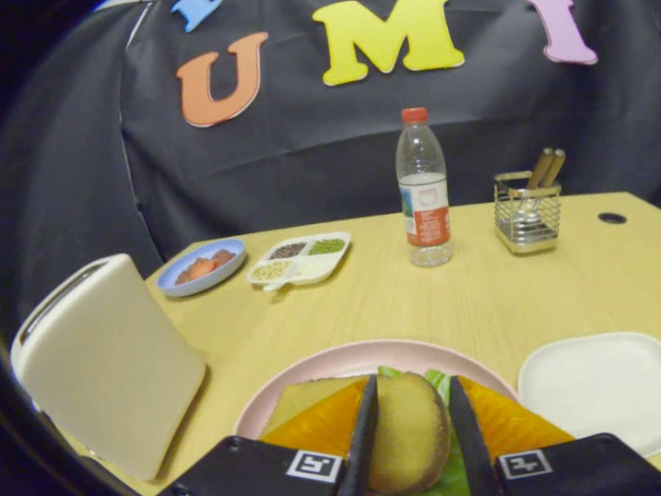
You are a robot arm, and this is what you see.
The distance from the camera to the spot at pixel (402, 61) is 57.4 centimetres.
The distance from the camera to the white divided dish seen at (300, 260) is 46.8 centimetres.
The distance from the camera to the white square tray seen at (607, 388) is 12.4 centimetres.
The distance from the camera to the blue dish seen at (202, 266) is 54.1 centimetres.
